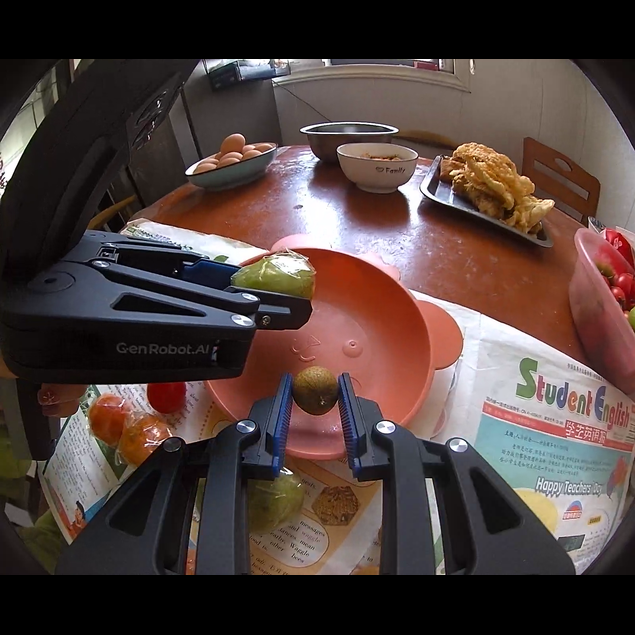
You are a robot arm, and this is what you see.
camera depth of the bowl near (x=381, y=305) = 6.2 inches.
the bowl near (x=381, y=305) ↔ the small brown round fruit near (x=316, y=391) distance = 3.1 inches.
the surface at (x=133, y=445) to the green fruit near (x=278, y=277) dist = 5.1 inches.
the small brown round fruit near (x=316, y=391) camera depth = 4.3 inches.
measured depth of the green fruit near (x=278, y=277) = 5.1 inches.
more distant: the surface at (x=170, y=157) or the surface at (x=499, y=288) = The surface at (x=170, y=157).
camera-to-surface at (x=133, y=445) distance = 3.7 inches.
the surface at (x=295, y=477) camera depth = 3.6 inches.
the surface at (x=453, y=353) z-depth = 4.7 inches.
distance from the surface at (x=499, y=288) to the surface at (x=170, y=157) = 38.0 inches.
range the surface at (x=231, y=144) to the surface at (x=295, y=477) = 20.1 inches.
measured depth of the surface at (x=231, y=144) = 14.1 inches.
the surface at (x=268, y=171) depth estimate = 16.0 inches.
